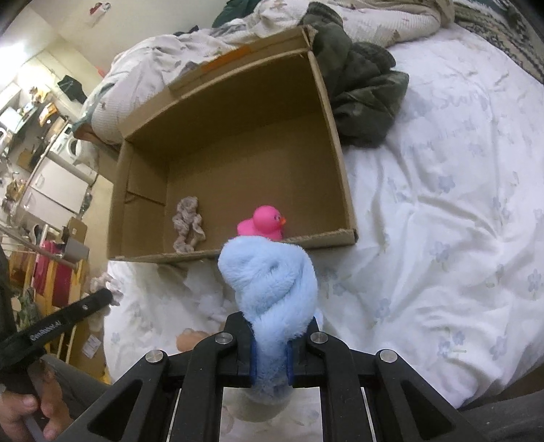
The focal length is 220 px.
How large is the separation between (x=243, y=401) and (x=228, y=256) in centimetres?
7.2

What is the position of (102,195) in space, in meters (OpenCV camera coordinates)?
(-1.757, -0.300, 1.826)

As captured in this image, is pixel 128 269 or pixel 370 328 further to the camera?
pixel 128 269

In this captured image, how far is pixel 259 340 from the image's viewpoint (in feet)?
0.257

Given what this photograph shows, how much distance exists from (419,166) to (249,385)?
0.881ft

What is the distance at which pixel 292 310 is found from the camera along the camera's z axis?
8.1 centimetres

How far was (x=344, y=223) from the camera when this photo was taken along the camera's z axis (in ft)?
0.734

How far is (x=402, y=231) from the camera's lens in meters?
0.191

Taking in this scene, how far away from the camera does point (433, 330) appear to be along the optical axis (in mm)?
144

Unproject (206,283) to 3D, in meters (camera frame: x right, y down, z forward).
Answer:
(-0.067, 0.063, 0.216)

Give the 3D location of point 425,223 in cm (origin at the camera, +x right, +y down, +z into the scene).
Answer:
(15.6, -0.1, 18.8)

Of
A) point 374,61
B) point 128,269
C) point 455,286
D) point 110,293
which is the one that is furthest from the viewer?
point 128,269

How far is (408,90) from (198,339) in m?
0.459

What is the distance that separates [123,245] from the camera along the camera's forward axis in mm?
252

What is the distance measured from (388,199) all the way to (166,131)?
29.9 centimetres

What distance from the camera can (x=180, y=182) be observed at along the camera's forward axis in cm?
33.7

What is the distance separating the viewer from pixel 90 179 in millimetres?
2116

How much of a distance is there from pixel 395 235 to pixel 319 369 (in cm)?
16.4

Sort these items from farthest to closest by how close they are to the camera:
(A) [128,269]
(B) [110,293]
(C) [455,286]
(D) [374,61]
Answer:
(A) [128,269] → (D) [374,61] → (B) [110,293] → (C) [455,286]

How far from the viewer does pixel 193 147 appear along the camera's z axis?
1.079 feet

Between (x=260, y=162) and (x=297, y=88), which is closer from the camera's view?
(x=297, y=88)

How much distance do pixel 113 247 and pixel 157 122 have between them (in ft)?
0.574
